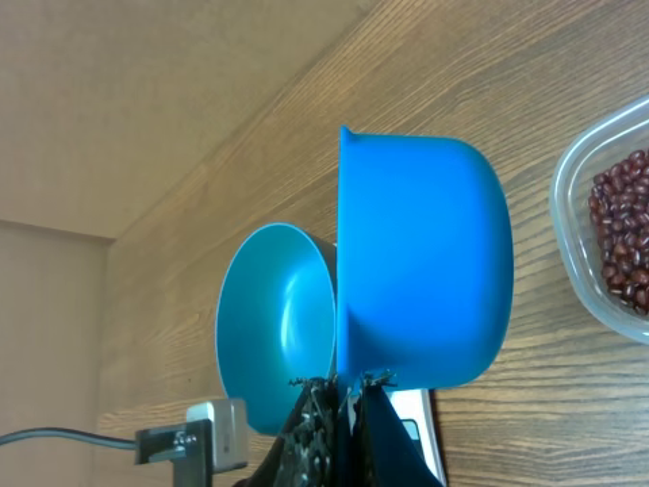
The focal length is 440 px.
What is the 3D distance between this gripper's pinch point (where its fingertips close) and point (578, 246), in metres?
0.180

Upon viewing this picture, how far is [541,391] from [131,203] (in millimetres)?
789

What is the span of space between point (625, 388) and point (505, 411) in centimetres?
8.1

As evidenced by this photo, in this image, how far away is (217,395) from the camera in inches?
23.23

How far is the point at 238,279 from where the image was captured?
1.367 feet

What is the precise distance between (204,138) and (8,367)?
1.889ft

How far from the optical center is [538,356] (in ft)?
0.947

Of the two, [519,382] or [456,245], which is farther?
[519,382]

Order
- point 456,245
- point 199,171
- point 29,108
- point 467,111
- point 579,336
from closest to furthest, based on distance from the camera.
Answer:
point 456,245 < point 579,336 < point 467,111 < point 29,108 < point 199,171

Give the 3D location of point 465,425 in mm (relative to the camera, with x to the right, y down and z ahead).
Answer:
(106, 136, 321)

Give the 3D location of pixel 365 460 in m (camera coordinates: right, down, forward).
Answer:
(0.006, 0.032, 0.064)

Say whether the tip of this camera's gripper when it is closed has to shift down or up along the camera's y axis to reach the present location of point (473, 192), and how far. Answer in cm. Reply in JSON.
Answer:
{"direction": "up", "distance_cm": 4.7}

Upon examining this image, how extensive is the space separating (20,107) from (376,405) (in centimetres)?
68.1

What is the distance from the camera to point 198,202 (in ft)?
2.371

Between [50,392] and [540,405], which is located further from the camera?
[50,392]

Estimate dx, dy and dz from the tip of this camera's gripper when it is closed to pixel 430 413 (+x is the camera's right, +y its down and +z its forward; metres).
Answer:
(0.075, 0.096, 0.238)

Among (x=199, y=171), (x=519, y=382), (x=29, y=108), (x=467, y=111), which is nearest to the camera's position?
(x=519, y=382)

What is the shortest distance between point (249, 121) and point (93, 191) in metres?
0.357

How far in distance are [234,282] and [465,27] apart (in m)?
0.307

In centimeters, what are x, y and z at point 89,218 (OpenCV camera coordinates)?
(-46.6, -5.0, 90.7)

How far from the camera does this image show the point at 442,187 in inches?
4.04

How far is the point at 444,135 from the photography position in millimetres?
373

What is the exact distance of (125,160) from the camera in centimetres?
72.5

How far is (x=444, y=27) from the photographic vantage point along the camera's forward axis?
1.279 ft

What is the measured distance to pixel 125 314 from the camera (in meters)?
0.893

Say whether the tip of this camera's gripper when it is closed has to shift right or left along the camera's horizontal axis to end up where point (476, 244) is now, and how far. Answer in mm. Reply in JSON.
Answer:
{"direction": "right", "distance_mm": 28}

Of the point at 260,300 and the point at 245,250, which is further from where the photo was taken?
the point at 260,300
